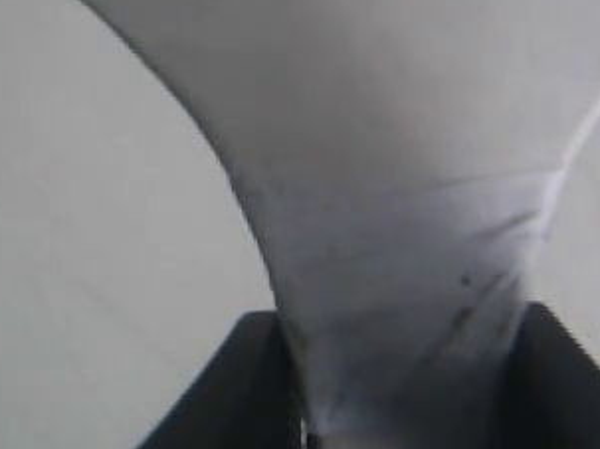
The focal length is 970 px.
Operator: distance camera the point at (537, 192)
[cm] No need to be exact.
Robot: ~9 centimeters
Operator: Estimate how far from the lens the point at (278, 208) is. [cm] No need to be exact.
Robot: ~9 centimeters
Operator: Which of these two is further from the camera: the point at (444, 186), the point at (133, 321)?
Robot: the point at (133, 321)
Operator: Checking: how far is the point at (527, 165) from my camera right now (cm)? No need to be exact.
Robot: ~9 centimeters
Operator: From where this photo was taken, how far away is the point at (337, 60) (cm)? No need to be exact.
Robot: ~8 centimeters
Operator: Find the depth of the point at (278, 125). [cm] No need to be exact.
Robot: ~9 centimeters
